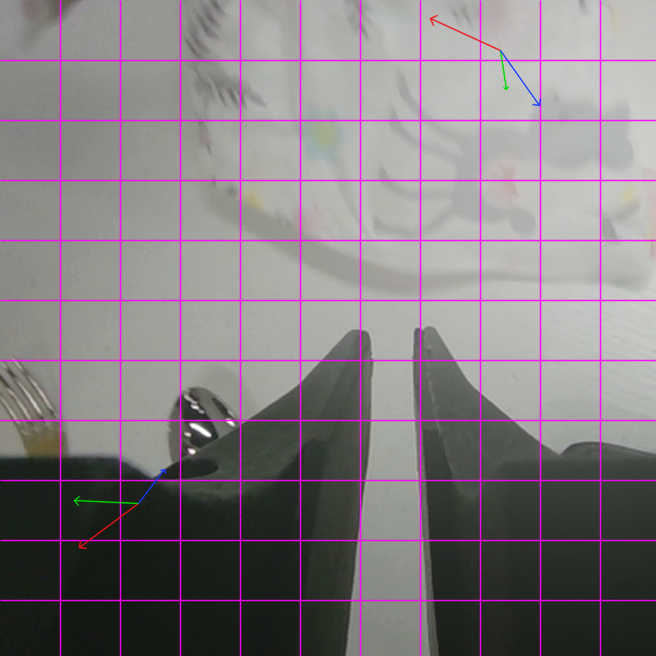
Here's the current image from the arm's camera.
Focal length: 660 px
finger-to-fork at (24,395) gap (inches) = 11.6
